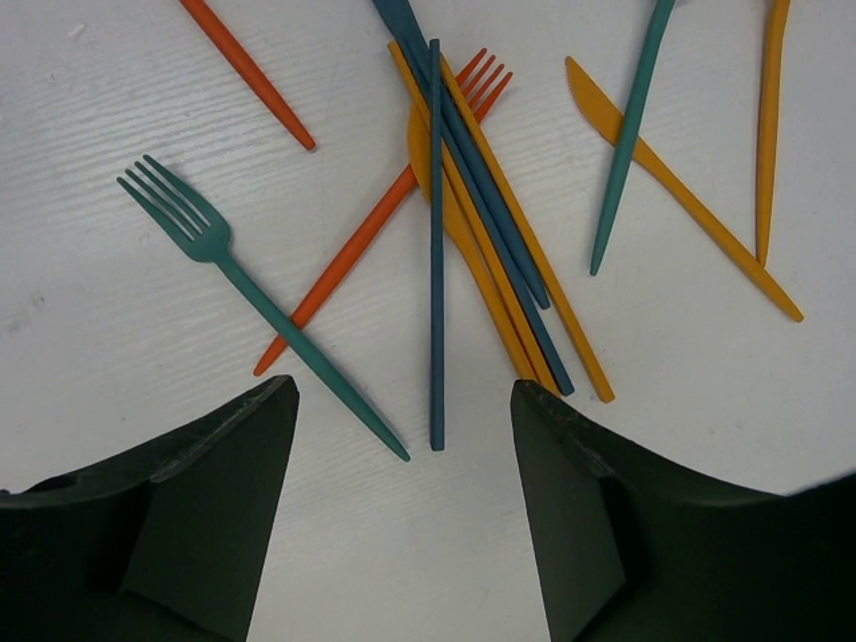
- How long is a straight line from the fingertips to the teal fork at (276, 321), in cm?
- 10.9 cm
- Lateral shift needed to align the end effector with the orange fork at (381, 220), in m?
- left by 0.014 m
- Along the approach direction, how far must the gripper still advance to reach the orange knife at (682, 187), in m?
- 0.138 m
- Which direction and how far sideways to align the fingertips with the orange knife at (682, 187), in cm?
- right by 13.5 cm
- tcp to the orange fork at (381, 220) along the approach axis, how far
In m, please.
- 0.106 m
